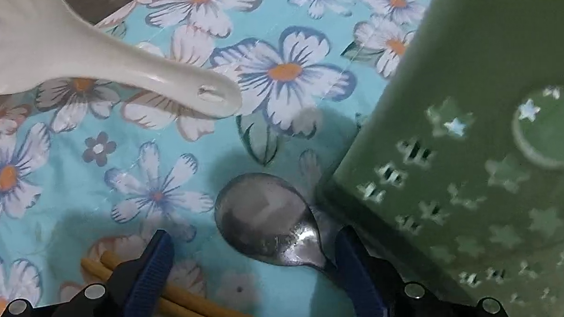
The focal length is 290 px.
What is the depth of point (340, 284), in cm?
11.6
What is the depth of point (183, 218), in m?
0.128
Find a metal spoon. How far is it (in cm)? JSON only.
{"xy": [264, 214], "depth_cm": 12.9}
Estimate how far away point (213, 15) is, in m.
0.173
